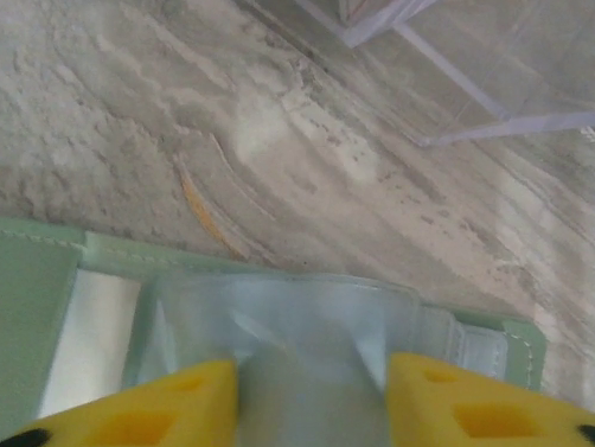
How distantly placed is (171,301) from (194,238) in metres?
0.014

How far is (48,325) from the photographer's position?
0.102m

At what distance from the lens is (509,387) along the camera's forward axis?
0.075m

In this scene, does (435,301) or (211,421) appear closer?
(211,421)

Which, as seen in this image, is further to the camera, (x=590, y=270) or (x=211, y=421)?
(x=590, y=270)

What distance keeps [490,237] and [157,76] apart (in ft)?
0.281

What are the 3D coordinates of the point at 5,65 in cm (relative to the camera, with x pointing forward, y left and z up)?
(10.7, 6.8, 3.7)

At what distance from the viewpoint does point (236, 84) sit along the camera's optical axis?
107 mm

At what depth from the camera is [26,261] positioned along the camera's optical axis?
10.3 cm

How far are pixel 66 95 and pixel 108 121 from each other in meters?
0.012

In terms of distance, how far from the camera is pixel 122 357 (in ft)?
0.333

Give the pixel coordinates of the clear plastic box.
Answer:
[472,26]

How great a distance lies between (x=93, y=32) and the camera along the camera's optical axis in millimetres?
108

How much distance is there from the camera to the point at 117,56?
107 mm

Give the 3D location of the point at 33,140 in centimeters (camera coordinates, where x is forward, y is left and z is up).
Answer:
(10.5, 6.0, 1.9)

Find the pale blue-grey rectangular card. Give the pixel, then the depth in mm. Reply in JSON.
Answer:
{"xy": [306, 336], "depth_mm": 95}

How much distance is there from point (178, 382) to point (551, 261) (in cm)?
8.4

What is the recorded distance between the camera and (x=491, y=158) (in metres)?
0.106
